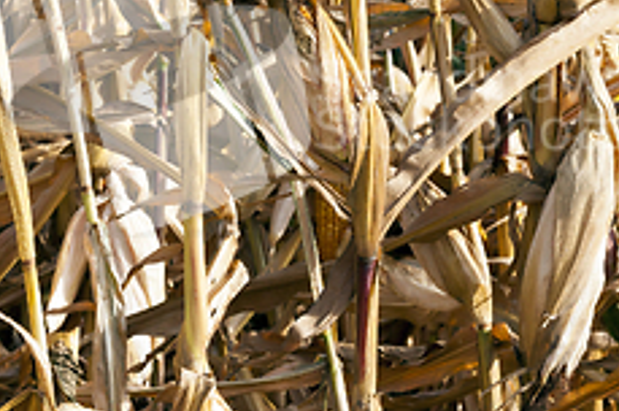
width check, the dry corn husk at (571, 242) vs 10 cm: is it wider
no
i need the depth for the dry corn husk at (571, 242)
1216 mm
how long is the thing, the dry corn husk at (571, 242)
254 mm
